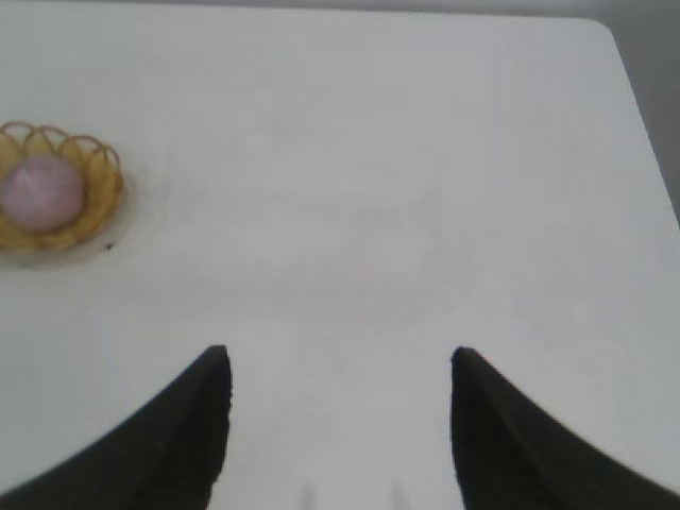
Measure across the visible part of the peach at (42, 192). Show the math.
True size: about 6.3 cm
Endpoints: (42, 155), (42, 231)
Size in pixels = 231 - 155 = 76 px
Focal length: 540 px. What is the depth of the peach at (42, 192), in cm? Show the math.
Depth = focal length * true size / size in pixels = 540 * 6.3 / 76 = 44.8 cm
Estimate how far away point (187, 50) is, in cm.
59.8
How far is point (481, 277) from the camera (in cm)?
44.9
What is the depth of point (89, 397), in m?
0.40
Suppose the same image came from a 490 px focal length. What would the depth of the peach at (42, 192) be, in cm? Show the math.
Depth = focal length * true size / size in pixels = 490 * 6.3 / 76 = 40.6 cm
